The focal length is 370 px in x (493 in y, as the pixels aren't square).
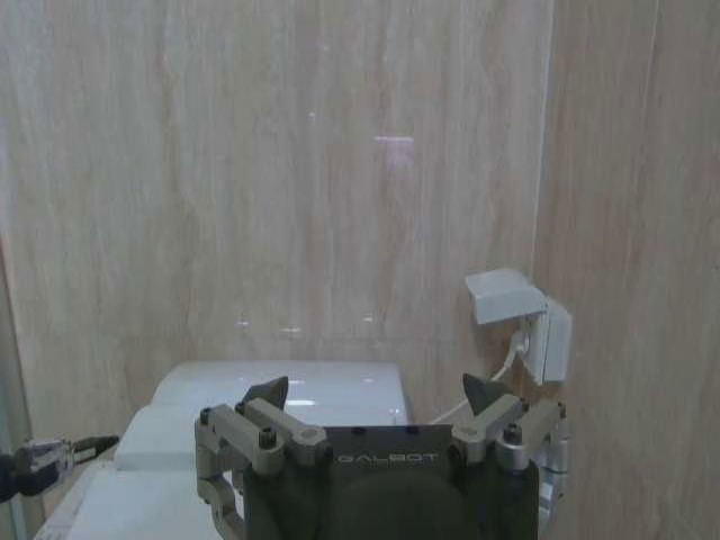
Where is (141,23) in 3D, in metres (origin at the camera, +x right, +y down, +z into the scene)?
(-0.391, -0.333, 0.633)

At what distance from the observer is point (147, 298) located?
715 mm

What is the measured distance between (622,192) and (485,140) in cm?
25.6

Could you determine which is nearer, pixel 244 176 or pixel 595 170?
pixel 595 170

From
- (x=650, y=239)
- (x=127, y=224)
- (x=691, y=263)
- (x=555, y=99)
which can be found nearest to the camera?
(x=691, y=263)

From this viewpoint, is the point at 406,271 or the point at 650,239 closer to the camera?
the point at 650,239

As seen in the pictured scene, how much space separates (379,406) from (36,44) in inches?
29.95

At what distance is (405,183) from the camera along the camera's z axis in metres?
0.679

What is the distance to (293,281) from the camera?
2.331 ft

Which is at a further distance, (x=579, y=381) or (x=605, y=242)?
(x=579, y=381)

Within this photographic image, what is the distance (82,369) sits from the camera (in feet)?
2.431

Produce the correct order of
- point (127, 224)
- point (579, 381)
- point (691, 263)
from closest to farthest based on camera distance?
point (691, 263), point (579, 381), point (127, 224)

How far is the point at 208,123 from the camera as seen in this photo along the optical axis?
66.1 cm

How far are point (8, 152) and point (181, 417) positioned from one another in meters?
0.535

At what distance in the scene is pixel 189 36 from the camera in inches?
25.08

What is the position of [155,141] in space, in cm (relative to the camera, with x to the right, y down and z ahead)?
(-38.3, -18.7, 66.6)

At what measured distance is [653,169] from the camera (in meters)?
0.416

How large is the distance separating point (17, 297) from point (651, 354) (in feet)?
3.476

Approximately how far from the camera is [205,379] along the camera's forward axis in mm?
616

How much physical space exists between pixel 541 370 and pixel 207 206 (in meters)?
0.626

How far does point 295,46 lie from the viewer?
25.18 inches

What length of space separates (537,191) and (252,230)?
1.767ft

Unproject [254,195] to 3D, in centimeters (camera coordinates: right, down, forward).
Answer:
(-20.4, -11.4, 68.2)
